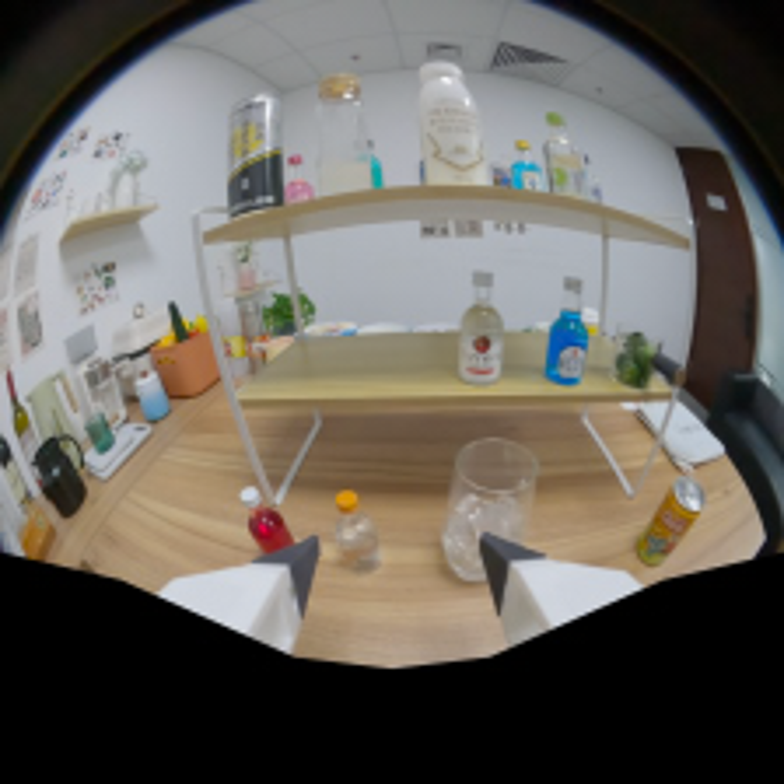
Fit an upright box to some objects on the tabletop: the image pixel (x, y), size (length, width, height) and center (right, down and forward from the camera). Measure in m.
- clear bottle with orange cap: [355, 537]; [0.031, 0.029, 0.097]; [-0.031, 0.136, 0.251] m

